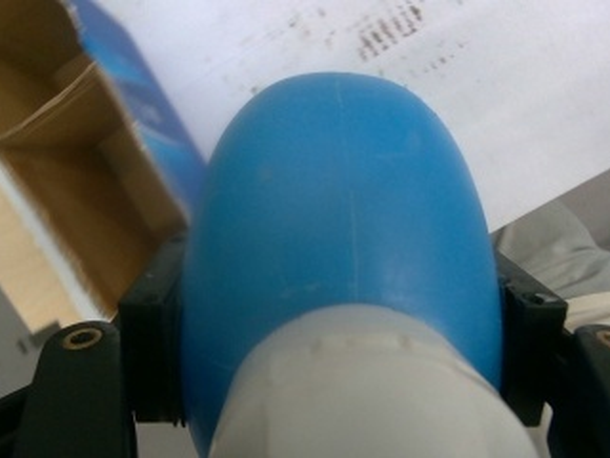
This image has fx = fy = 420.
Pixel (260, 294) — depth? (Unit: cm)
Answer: The depth at pixel (260, 294) is 7.2 centimeters.
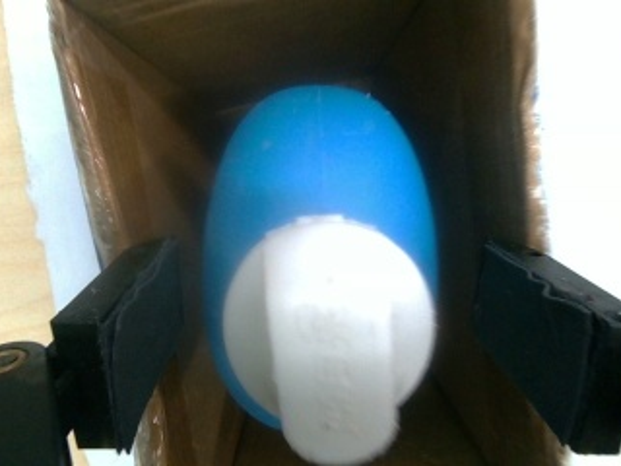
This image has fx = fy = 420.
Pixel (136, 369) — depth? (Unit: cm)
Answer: The depth at pixel (136, 369) is 7.2 centimeters.
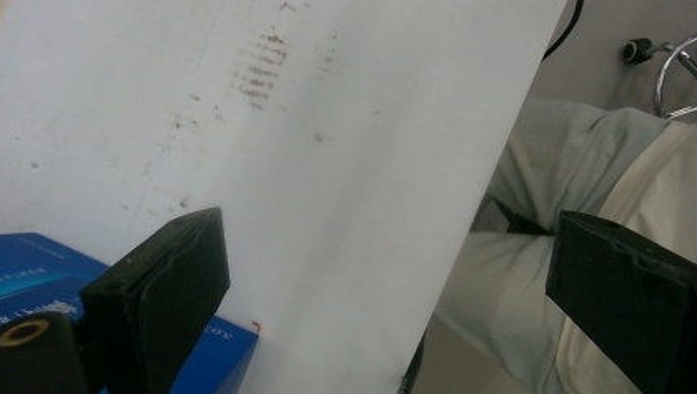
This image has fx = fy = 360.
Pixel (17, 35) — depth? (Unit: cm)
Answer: The depth at pixel (17, 35) is 35.7 centimeters.
